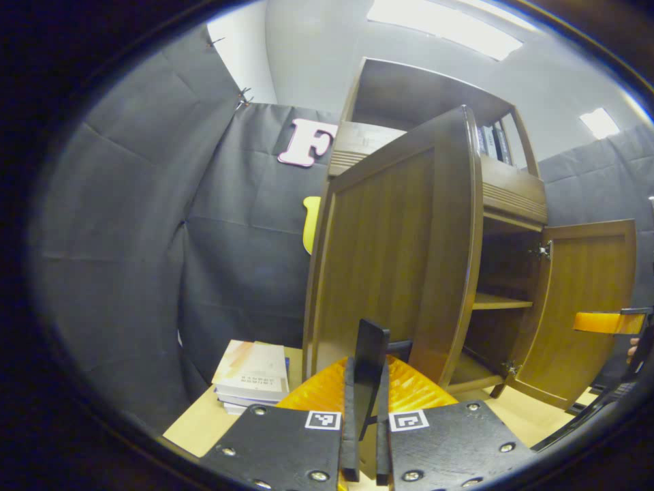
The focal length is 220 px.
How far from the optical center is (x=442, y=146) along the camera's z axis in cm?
13.9

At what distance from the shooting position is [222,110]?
835 mm

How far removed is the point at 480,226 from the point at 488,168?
44.5 centimetres

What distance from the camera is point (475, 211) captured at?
0.110 meters

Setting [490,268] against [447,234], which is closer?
[447,234]

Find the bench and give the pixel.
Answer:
(200, 427)

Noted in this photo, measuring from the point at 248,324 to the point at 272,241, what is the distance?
418 millimetres

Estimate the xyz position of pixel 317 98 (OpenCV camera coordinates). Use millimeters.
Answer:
(-187, -1803, 1863)

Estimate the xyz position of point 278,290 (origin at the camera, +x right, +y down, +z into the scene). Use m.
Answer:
(-0.208, 0.212, 0.878)

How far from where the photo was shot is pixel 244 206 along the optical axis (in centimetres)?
89.3

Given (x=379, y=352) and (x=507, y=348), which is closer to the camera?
(x=379, y=352)

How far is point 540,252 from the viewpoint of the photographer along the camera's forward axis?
358mm

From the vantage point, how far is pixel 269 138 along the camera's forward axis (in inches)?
38.01

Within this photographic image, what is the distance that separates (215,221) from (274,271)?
356 mm

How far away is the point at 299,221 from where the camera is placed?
945 millimetres

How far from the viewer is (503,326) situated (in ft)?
1.543

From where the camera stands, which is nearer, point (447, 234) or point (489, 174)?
point (447, 234)

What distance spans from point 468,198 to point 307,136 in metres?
1.089
